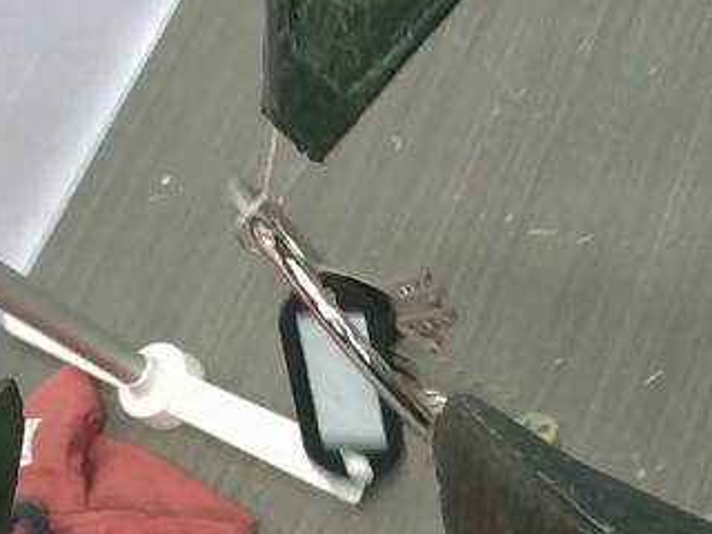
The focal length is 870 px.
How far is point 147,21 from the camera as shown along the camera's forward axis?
0.834 metres

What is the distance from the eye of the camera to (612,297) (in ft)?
1.674

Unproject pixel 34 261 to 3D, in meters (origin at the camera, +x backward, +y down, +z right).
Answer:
(-0.757, -0.005, -0.290)

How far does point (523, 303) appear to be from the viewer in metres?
0.532

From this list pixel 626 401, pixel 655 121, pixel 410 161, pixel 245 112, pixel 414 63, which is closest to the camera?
pixel 626 401

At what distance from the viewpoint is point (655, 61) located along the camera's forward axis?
0.573m

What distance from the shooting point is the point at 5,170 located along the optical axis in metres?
0.746

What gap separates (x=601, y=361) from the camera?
495 millimetres

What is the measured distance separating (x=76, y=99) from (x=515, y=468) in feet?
2.491

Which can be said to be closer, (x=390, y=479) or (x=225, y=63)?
(x=390, y=479)

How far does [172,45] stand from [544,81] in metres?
0.372

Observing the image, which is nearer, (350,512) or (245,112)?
(350,512)

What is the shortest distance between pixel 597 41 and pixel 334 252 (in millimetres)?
220

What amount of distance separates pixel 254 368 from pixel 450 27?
0.949 ft

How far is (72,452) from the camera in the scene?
0.585 m

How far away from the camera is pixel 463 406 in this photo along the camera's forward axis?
0.137 meters

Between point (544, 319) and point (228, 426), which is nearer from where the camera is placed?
point (544, 319)

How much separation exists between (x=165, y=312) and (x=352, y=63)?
528 mm

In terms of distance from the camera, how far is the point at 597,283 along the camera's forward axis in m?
0.518

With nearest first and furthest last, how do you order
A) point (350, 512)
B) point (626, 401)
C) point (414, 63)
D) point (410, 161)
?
point (626, 401) < point (350, 512) < point (410, 161) < point (414, 63)

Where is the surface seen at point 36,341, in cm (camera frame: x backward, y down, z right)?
(-67.6, 6.0, -25.8)

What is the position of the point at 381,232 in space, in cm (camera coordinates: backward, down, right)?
(-60.2, -2.3, 1.6)

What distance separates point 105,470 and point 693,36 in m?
0.473
